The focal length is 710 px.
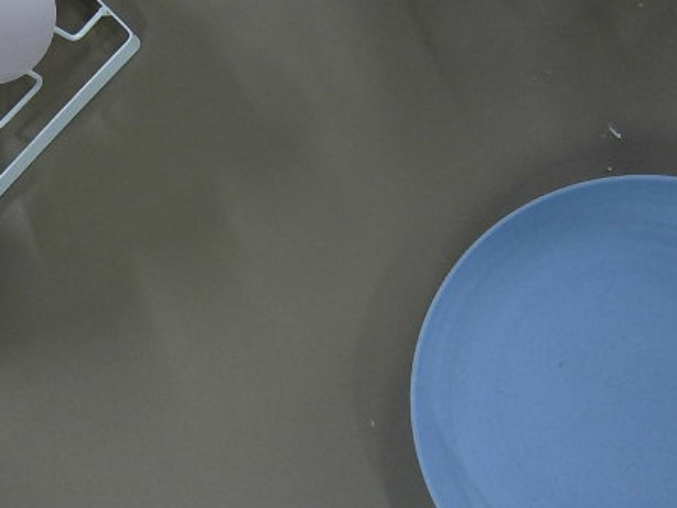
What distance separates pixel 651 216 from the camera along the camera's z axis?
0.37 m

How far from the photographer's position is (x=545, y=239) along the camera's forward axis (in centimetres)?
37.3

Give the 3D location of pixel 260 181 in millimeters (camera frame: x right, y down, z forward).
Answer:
(-44, -41, 397)

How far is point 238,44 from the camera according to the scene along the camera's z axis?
1.320ft

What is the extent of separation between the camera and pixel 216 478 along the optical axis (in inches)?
15.31

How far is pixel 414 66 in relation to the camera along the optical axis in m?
0.39

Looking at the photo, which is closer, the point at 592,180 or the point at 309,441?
the point at 592,180

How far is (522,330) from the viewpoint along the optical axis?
0.38 metres

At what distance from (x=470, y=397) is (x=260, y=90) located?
8.02 inches

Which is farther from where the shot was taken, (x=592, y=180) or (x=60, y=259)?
(x=60, y=259)

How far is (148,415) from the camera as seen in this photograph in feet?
1.29

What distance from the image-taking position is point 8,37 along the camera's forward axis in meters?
0.29

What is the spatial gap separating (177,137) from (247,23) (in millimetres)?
78

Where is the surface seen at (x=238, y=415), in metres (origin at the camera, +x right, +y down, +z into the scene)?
(-0.055, 0.089, 0.390)

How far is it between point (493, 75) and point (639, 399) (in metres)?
0.18

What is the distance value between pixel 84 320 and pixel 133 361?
37 millimetres

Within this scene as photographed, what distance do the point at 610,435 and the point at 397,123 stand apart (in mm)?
195

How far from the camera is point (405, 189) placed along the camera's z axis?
0.39 metres

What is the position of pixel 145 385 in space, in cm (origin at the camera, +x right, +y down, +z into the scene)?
(-10.8, 7.4, 39.5)

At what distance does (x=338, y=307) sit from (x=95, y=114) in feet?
0.60

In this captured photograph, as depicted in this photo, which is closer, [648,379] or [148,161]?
[648,379]
